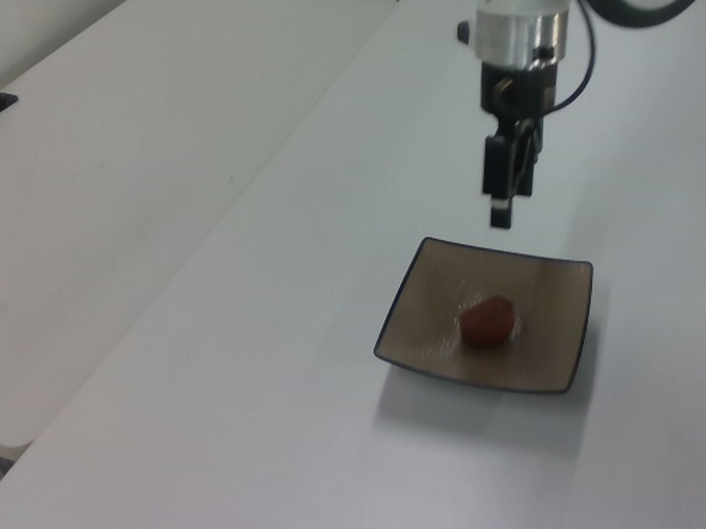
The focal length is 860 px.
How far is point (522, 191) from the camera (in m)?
0.943
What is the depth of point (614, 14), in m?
0.712
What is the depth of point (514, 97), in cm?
82.2
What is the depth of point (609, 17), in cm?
71.8
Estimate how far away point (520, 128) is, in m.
0.841
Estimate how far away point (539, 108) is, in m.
0.829
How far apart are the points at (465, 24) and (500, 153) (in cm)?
14.7
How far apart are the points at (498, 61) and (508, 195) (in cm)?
13.2
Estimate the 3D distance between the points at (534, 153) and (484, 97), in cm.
10.2
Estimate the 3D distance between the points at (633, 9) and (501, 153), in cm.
18.6
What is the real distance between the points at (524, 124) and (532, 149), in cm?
5.3
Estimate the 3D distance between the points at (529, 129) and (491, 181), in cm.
7.3
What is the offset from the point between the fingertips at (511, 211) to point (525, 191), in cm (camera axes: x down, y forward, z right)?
-2.1, 3.2, 2.0
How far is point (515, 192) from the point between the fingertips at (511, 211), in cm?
4.4
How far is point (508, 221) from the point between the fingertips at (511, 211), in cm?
5.2
